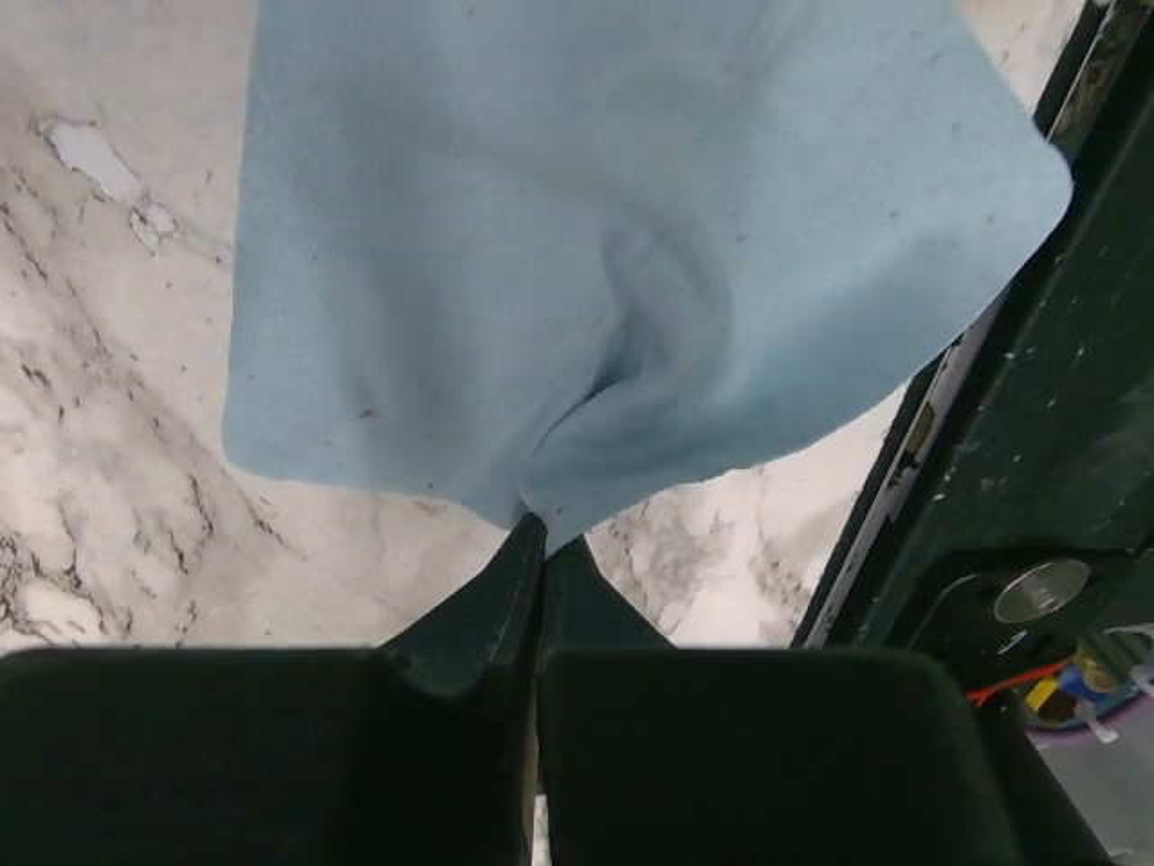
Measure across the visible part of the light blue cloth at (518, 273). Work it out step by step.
True size ≈ 14.8 cm
Opposite edges: (237, 273), (1014, 273)
Size in pixels = 1014 - 237 = 777 px
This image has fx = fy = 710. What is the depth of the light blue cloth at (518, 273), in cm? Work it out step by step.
Depth = focal length × true size / size in pixels = 710 × 14.8 / 777 = 13.5 cm
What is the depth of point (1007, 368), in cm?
16.6
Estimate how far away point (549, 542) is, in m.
0.125
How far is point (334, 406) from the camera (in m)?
0.136
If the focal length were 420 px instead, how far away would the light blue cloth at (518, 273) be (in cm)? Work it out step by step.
Depth = focal length × true size / size in pixels = 420 × 14.8 / 777 = 8.0 cm
